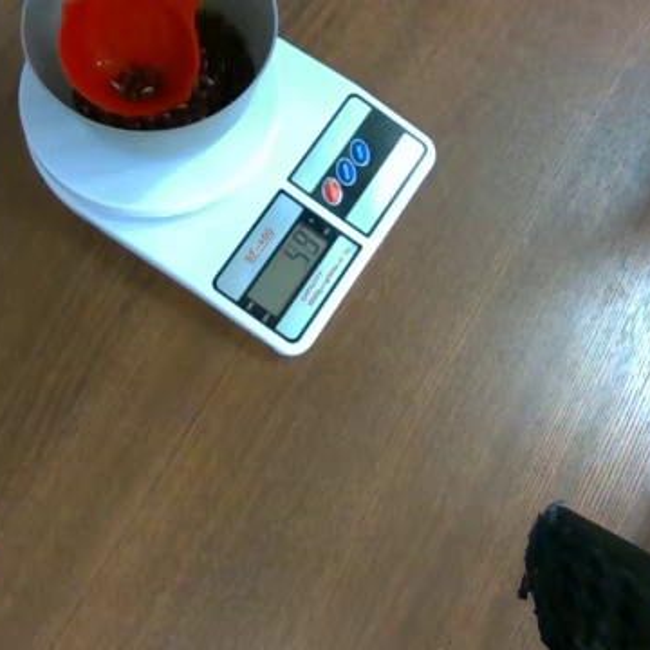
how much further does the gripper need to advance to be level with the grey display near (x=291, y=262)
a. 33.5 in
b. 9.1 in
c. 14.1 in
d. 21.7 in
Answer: b
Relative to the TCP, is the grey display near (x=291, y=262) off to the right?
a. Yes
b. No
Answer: a
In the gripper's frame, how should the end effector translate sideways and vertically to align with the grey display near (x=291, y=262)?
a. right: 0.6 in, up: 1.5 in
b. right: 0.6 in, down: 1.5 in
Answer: b
